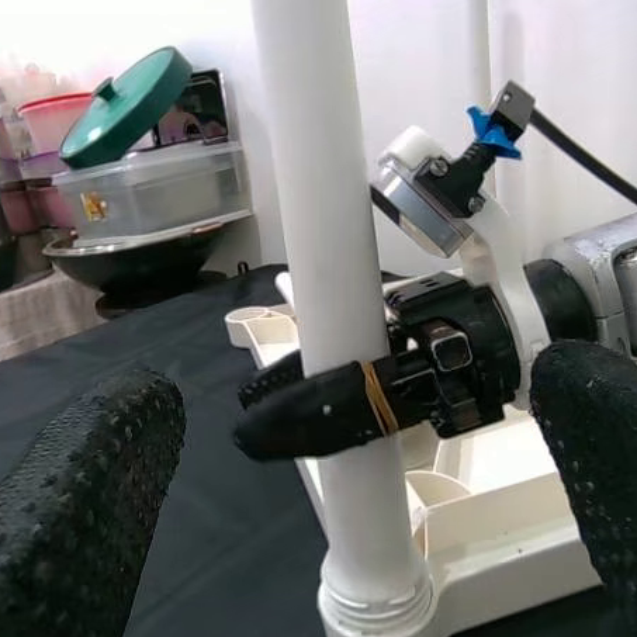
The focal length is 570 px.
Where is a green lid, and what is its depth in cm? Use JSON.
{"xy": [128, 125], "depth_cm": 91.7}
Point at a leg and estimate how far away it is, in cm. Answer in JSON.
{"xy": [329, 310], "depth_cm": 21.0}
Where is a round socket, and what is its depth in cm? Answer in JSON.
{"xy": [380, 620], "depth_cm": 24.2}
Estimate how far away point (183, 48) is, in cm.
104.3
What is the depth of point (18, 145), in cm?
115.4
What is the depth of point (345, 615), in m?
0.25
